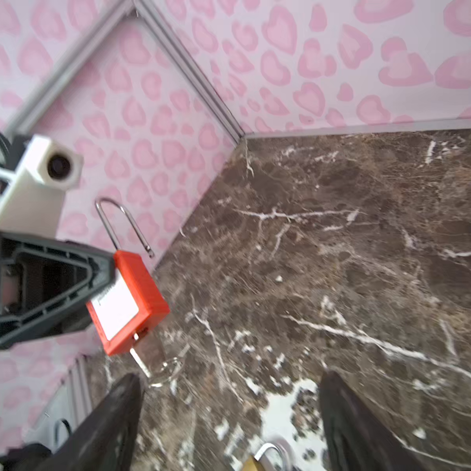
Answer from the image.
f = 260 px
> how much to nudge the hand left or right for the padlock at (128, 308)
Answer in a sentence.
Taken left-right from the claw, the padlock at (128, 308) is located 0.055 m left.
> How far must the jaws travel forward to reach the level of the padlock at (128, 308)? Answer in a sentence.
Only counting the approach direction, the padlock at (128, 308) is forward of the fingertip plane by 0.057 m.
